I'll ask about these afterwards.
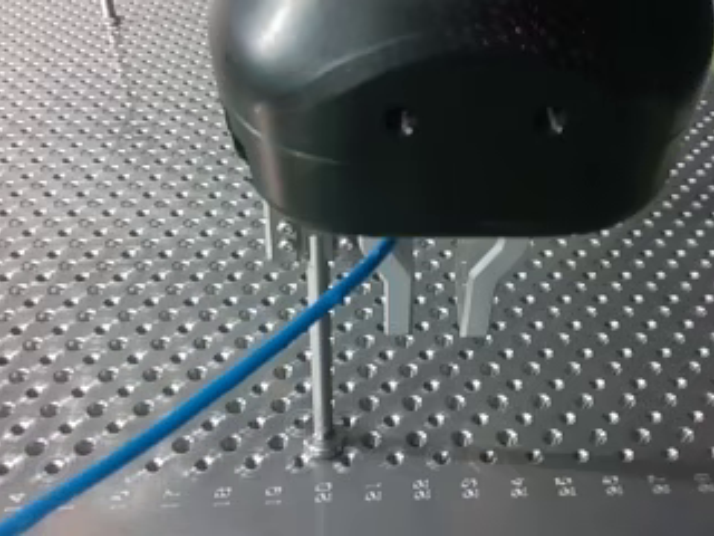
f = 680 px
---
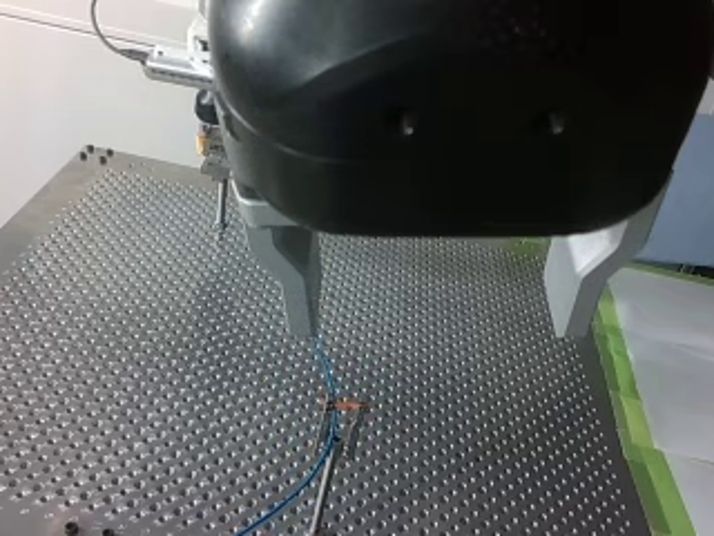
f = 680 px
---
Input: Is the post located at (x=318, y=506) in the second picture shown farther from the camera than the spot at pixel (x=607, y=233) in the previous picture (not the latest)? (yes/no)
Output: yes
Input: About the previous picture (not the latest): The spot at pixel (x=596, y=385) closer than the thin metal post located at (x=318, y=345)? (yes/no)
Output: no
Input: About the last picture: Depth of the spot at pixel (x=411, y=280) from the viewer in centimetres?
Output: 96.4 cm
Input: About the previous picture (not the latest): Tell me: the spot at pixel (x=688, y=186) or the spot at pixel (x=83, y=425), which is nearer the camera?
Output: the spot at pixel (x=83, y=425)
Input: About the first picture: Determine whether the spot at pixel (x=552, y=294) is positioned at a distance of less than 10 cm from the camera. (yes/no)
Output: no
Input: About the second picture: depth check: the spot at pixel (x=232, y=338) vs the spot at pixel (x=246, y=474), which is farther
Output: the spot at pixel (x=232, y=338)
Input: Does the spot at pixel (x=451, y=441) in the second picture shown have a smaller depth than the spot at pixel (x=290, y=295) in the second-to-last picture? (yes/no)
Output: no
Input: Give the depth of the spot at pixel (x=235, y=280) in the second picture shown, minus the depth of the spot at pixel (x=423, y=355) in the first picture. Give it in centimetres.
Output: 55.4 cm
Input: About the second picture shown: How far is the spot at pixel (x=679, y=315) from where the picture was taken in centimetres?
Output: 102.4 cm
